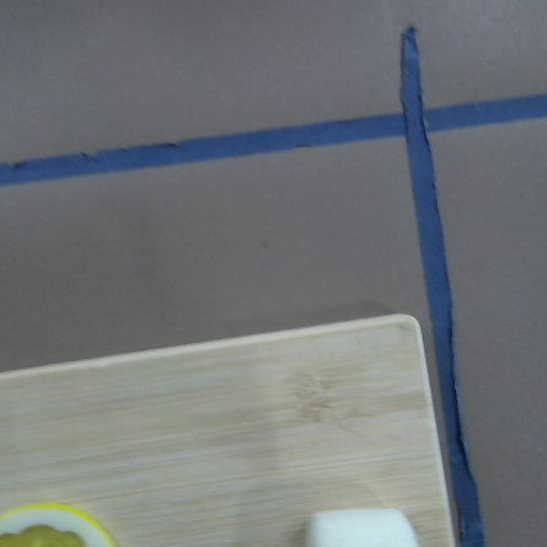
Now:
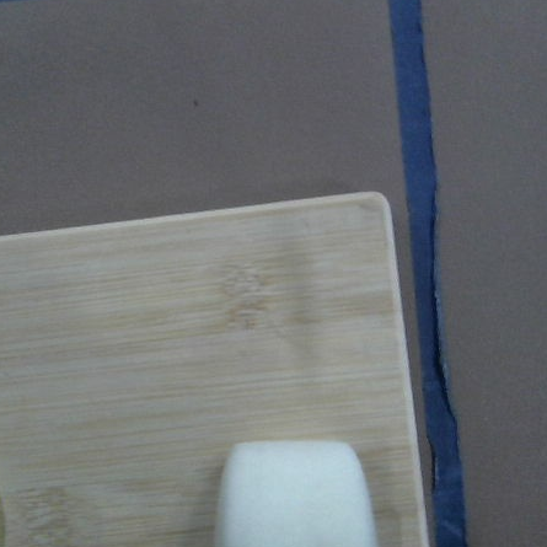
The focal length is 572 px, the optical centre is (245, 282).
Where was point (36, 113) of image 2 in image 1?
[143, 255]
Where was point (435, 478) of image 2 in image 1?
[462, 532]
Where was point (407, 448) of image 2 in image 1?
[441, 510]
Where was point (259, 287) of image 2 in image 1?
[324, 389]
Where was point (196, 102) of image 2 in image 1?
[265, 244]
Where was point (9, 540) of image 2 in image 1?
out of view
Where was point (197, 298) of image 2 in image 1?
[277, 399]
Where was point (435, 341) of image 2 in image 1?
[457, 423]
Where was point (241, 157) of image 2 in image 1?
[302, 286]
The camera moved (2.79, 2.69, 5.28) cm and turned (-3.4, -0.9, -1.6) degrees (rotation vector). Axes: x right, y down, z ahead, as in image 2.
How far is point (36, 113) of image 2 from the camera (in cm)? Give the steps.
Match in image 1: (143, 255)
Lens distortion: small
Corrected for the turn = (143, 255) rotated by (3.4, 0.9, 1.6) degrees = (153, 218)
Parallax in x = 153 - 36 = 117 px
Pixels from centre = 153 - 245 = -92 px
Depth = (focal length * move right - pixels from centre * move ahead) / parallax = (572 * 2.79 - (-92) * 5.28) / 117 = (1595.88 - (-485.76)) / 117 = 2081.64 / 117 = 17.8 cm
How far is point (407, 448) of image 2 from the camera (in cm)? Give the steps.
Match in image 1: (441, 510)
Lens distortion: small
Corrected for the turn = (441, 510) rotated by (3.4, 0.9, 1.6) degrees = (441, 478)
Parallax in x = 441 - 407 = 34 px
Pixels from centre = 441 - 245 = 196 px
Depth = (focal length * move right - pixels from centre * move ahead) / parallax = (572 * 2.79 - 196 * 5.28) / 34 = (1595.88 - 1034.88) / 34 = 561 / 34 = 16.5 cm
